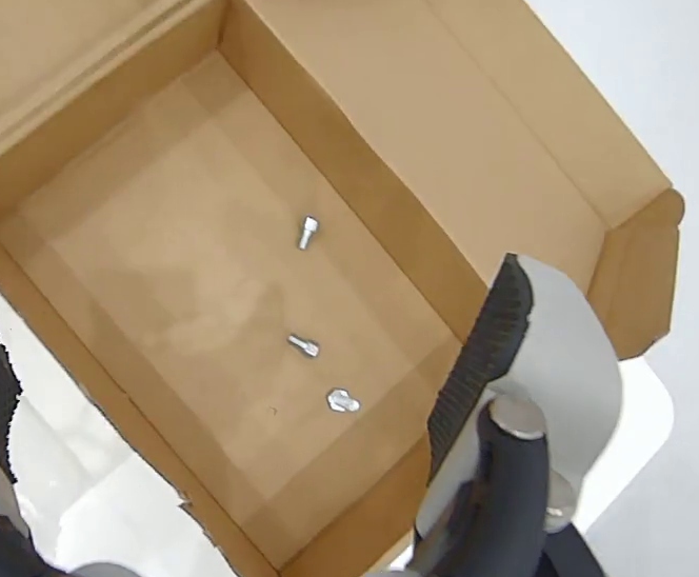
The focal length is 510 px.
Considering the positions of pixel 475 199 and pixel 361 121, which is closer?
pixel 361 121

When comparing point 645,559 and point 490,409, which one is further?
point 645,559

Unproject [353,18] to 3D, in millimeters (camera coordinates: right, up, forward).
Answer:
(1, 189, 352)

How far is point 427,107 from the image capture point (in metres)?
0.362

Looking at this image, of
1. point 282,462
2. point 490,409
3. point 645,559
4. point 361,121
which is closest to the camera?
point 490,409

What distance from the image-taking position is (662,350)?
1.287 metres

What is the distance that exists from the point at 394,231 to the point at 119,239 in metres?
0.187

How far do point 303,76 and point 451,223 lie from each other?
0.418 ft

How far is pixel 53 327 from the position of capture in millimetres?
277

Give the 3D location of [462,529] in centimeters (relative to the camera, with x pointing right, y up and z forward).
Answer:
(1.5, -3.4, 7.4)

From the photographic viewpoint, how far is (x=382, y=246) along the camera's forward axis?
0.374 meters

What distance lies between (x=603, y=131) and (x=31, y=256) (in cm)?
47.2

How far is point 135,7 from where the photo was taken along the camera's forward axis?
332mm

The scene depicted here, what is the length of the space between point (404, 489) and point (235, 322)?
0.155m

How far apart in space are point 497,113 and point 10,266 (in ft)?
1.257

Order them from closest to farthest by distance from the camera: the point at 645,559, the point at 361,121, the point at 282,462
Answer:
the point at 361,121, the point at 282,462, the point at 645,559

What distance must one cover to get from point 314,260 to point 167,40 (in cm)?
17.1

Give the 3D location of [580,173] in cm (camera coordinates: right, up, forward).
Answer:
(19.6, 10.0, 46.8)

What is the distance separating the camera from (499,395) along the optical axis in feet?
0.291

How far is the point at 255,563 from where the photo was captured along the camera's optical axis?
31.1 centimetres

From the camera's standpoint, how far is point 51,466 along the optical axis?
30.5 centimetres

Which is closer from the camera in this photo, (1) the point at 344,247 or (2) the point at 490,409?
(2) the point at 490,409

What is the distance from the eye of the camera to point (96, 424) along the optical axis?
1.029 feet
